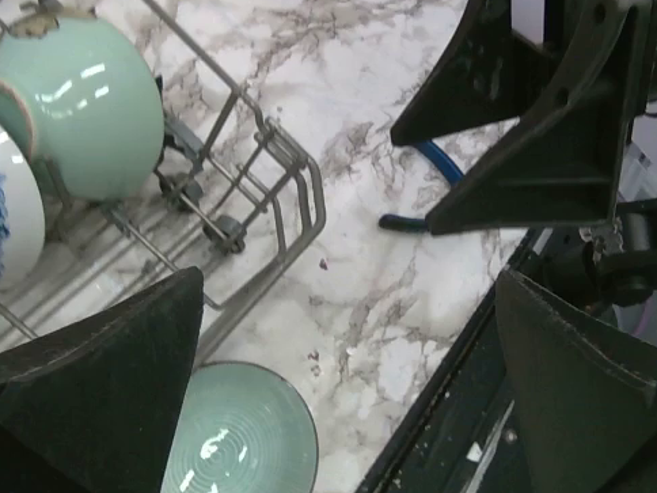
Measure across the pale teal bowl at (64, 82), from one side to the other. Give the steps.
Physical size ~ 8.3 cm
Edge pixels: (21, 151), (139, 53)
Size in pixels = sqrt((139 - 21)**2 + (151 - 53)**2) = 153 px
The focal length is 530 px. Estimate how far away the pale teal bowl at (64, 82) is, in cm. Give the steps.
Distance = focal length * physical size / size in pixels = 530 * 8.3 / 153 = 28.8 cm
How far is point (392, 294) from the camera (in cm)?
49.0
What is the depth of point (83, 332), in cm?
9.8
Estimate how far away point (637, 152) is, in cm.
77.0
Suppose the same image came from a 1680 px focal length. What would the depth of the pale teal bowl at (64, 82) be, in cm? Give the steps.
Distance = focal length * physical size / size in pixels = 1680 * 8.3 / 153 = 91.1 cm
